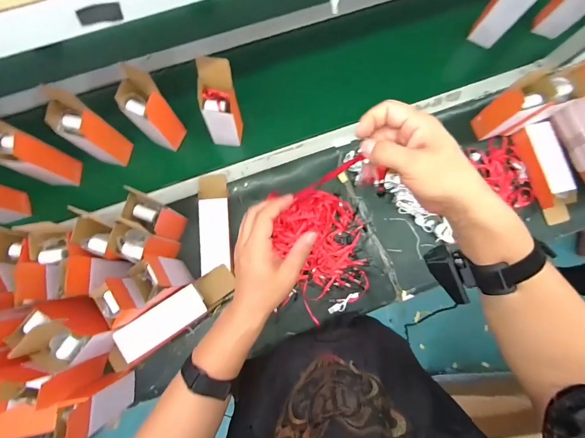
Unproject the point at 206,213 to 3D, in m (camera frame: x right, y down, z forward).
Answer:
(-0.191, -0.012, 0.729)

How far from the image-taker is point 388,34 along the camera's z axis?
106.9 centimetres

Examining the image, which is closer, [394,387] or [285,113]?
[394,387]

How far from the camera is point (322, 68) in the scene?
116.0 cm

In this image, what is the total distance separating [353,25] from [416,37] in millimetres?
207

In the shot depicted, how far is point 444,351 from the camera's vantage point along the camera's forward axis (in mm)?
1479

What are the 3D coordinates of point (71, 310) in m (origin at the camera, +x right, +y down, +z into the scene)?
(-0.408, 0.169, 0.609)

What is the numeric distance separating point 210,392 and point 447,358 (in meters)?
1.438

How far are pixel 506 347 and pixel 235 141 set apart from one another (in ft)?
2.149

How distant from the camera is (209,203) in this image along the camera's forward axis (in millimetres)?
733

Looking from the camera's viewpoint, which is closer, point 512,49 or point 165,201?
point 165,201

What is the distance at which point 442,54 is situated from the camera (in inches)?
41.24

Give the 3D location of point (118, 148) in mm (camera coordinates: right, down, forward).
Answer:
(-391, -160, 742)

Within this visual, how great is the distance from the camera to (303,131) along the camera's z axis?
4.206ft

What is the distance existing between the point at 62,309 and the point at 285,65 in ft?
3.169

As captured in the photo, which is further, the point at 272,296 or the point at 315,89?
the point at 315,89

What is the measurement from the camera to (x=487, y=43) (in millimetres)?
839

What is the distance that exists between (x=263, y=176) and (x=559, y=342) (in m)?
0.617

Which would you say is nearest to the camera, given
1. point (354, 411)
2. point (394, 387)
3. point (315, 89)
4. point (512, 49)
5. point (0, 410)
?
point (354, 411)

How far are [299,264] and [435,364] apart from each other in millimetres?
1384

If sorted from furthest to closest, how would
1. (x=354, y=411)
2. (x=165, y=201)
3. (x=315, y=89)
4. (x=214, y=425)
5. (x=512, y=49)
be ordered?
(x=315, y=89)
(x=512, y=49)
(x=165, y=201)
(x=214, y=425)
(x=354, y=411)

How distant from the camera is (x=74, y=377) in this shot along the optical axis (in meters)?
0.597

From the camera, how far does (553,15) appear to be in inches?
32.31
